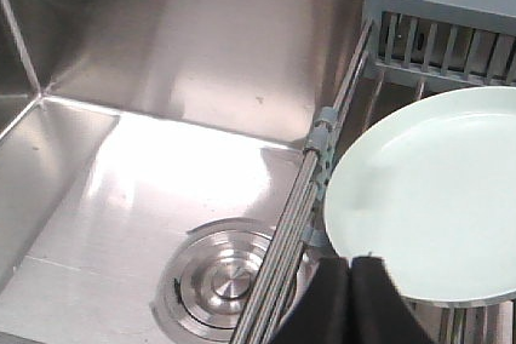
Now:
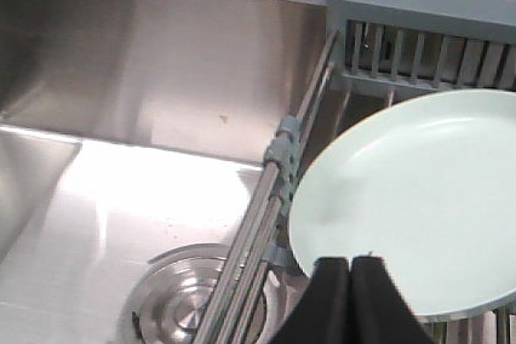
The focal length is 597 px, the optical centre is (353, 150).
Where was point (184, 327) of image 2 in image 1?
[221, 295]
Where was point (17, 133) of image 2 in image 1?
[63, 104]
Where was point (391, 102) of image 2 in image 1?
[422, 93]
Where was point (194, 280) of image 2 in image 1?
[231, 251]
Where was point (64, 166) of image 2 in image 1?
[104, 137]
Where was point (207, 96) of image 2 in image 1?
[244, 77]
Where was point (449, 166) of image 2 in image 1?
[476, 159]
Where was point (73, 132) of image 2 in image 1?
[113, 105]
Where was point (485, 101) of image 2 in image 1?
[512, 98]
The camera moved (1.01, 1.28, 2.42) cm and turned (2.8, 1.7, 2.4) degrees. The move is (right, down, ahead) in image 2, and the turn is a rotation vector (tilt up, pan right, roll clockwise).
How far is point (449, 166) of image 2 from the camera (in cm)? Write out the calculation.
Match in image 1: (476, 159)
Lens distortion: small
Without the rotation = (476, 159) rotated by (-2.8, -1.7, -2.4) degrees = (459, 183)
Disparity in y = 183 − 166 = 17 px
Pixels from centre = 183 − 150 = 33 px
Depth = (focal length × move down − pixels from centre × move ahead) ÷ disparity = (597 × 1.28 − 33 × 2.42) ÷ 17 = (764.16 − 79.86) ÷ 17 = 684.3 ÷ 17 = 40.3 cm
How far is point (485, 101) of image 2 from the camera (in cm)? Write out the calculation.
Match in image 1: (512, 98)
Lens distortion: small
Without the rotation = (512, 98) rotated by (-2.8, -1.7, -2.4) degrees = (491, 121)
Disparity in y = 121 − 101 = 20 px
Pixels from centre = 121 − 150 = -29 px
Depth = (focal length × move down − pixels from centre × move ahead) ÷ disparity = (597 × 1.28 − (-29) × 2.42) ÷ 20 = (764.16 − (-70.18)) ÷ 20 = 834.34 ÷ 20 = 41.7 cm
